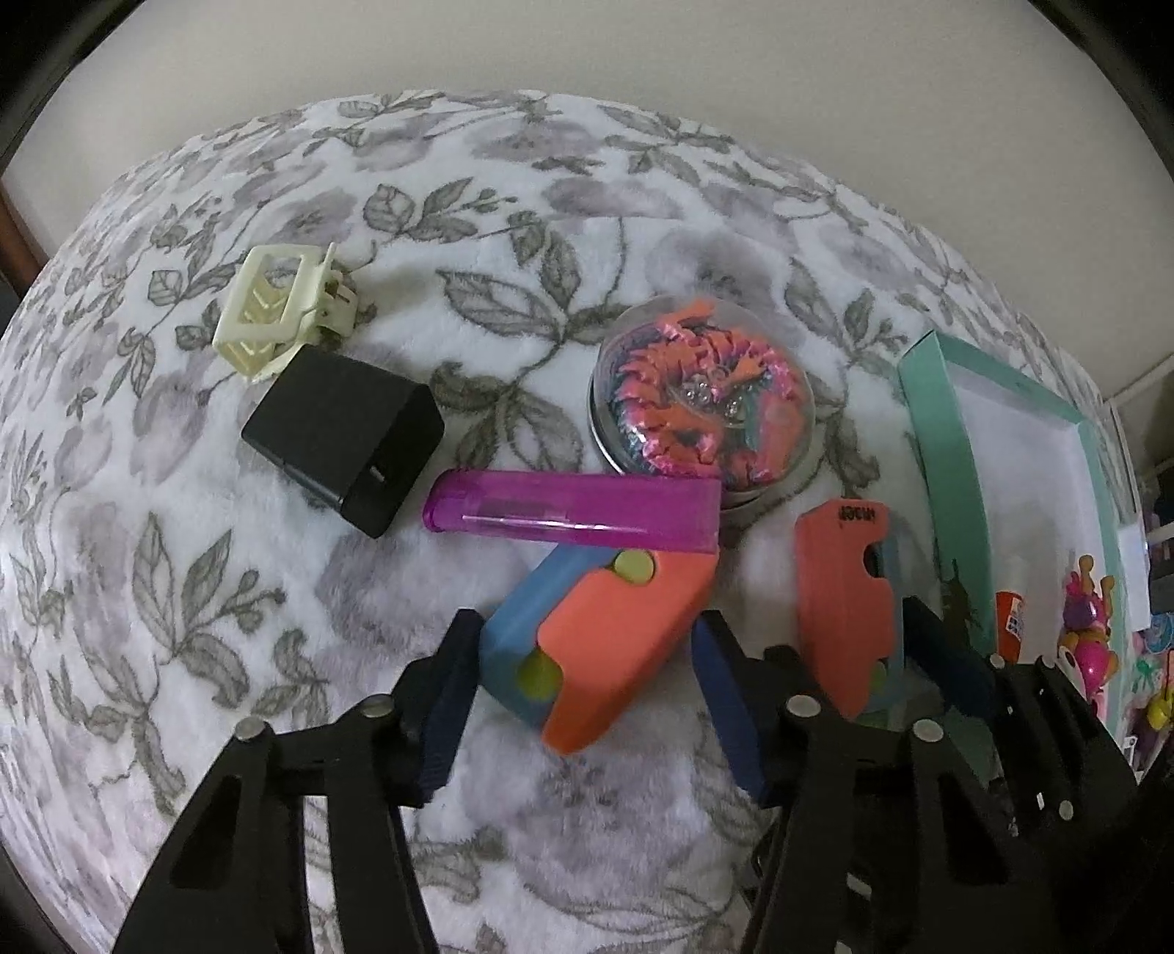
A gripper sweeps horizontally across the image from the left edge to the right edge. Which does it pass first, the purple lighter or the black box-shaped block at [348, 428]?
The black box-shaped block.

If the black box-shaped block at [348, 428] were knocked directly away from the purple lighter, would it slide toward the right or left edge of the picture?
Left.

